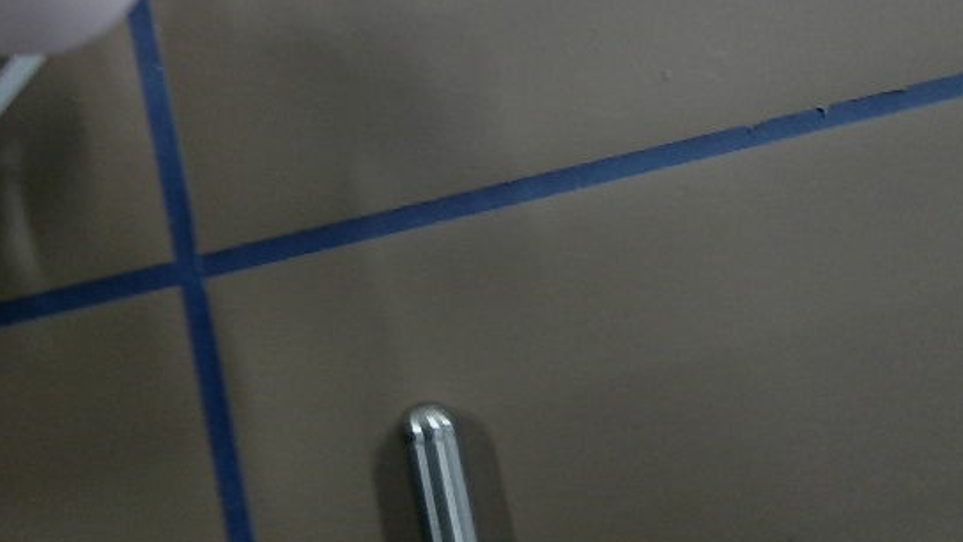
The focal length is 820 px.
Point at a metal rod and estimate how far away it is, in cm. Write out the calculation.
Position in the image: (432, 438)
Edge pixels: (422, 511), (467, 502)
Size in pixels = √((467 - 422)² + (511 - 502)²) = 46 px
Real size ≈ 1.7 cm
Distance = focal length · real size / size in pixels = 820 · 1.7 / 46 = 30.3 cm
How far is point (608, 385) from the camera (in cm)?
32.6
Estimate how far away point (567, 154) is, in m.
0.336
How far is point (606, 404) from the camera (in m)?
0.325
